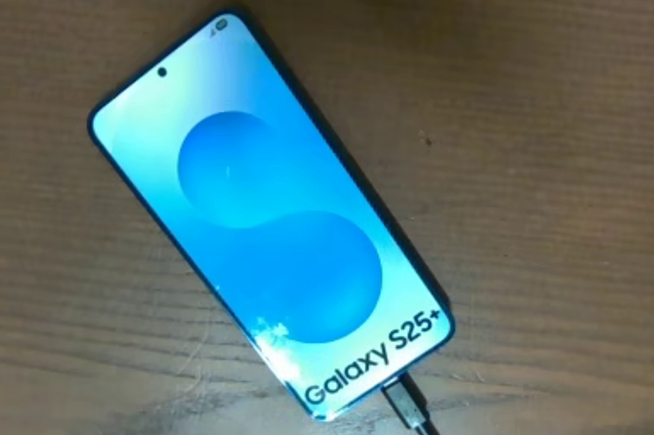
The real-world length of the phone comes to approximately 16 centimeters.
In reality, the phone is 8 centimeters wide.
The depth of the phone is 21 centimeters.
